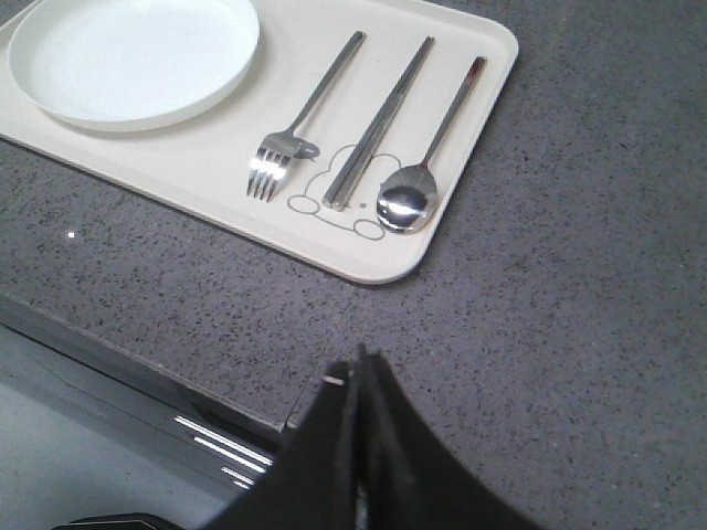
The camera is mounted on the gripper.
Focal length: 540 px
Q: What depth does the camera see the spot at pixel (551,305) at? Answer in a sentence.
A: From where the picture was taken, the spot at pixel (551,305) is about 31.8 cm away.
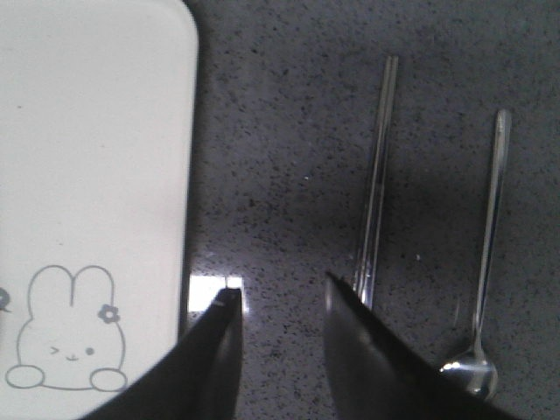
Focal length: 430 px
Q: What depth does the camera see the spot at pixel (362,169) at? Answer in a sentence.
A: From where the picture was taken, the spot at pixel (362,169) is about 25.3 cm away.
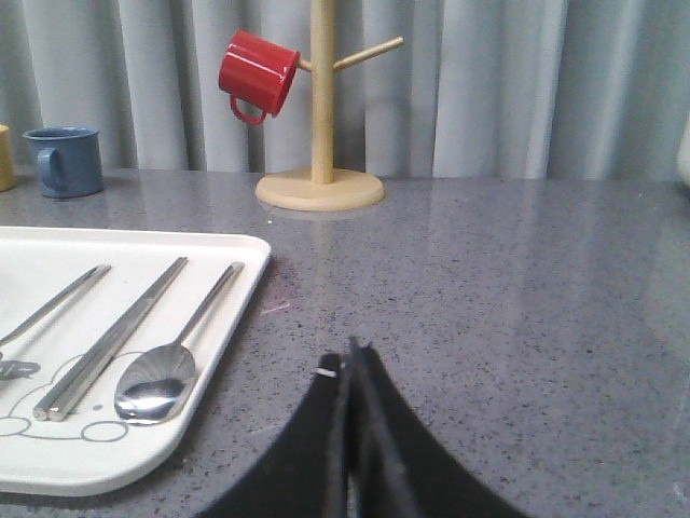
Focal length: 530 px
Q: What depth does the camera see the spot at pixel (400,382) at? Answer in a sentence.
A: From where the picture was taken, the spot at pixel (400,382) is about 28.1 cm away.
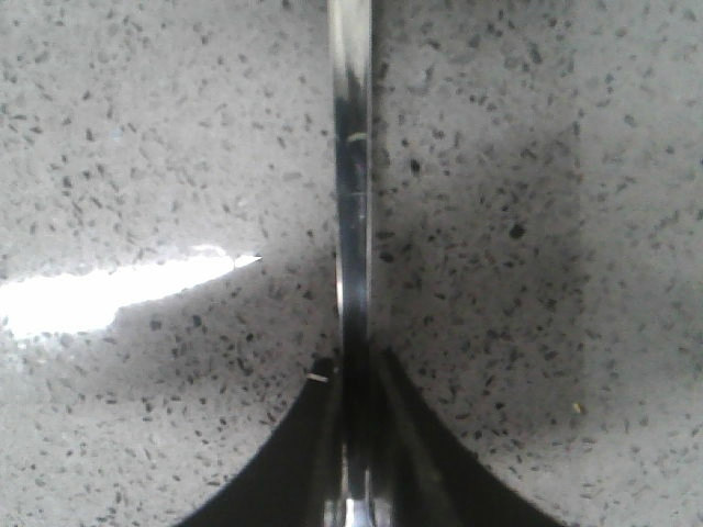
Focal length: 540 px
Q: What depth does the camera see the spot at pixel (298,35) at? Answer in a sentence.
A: From where the picture was taken, the spot at pixel (298,35) is about 11.0 cm away.
